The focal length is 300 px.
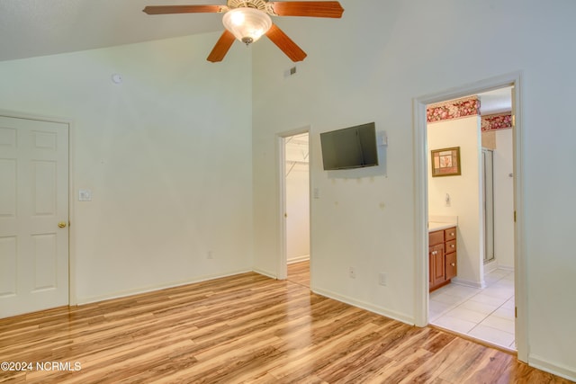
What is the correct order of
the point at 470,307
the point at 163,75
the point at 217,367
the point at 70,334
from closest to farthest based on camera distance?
the point at 217,367 → the point at 70,334 → the point at 470,307 → the point at 163,75

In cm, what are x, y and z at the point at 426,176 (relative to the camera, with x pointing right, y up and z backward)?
(129, 14, -276)

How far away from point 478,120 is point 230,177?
356 cm

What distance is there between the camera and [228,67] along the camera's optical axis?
4.57 metres

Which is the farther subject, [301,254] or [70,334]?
[301,254]

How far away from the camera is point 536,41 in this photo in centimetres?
212

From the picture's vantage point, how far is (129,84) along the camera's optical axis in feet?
12.3

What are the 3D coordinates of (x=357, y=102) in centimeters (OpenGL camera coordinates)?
(76, 97, -324)

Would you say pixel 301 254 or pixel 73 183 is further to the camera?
pixel 301 254

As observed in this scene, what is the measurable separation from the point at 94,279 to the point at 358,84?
376cm

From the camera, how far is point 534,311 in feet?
6.98

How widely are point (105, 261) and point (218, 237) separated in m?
1.46

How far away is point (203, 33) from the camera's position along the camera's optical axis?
427 cm

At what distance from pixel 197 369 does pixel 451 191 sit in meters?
3.81

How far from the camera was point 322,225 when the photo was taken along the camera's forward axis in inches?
144

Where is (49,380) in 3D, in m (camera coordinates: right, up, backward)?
(-1.63, -1.29, -2.02)

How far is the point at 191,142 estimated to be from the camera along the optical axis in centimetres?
425

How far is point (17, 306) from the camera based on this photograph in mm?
3119

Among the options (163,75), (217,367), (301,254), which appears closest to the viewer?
(217,367)

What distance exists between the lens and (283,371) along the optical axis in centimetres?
210

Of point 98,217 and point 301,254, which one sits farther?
point 301,254

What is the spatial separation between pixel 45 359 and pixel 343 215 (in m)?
2.94

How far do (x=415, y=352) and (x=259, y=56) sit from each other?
170 inches
